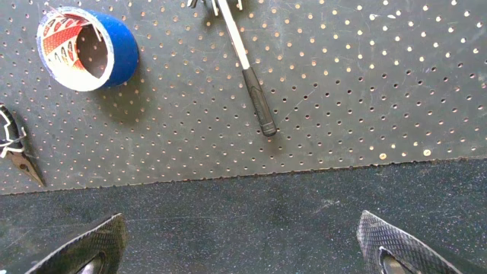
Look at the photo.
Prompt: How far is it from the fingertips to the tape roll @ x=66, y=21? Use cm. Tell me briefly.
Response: Looks like 31.6 cm.

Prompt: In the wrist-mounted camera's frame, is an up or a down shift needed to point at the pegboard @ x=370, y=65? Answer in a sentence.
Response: Camera frame says up.

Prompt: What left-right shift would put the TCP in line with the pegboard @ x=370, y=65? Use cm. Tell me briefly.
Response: Approximately 14.0 cm to the right.

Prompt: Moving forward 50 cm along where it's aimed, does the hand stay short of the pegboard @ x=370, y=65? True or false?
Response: False

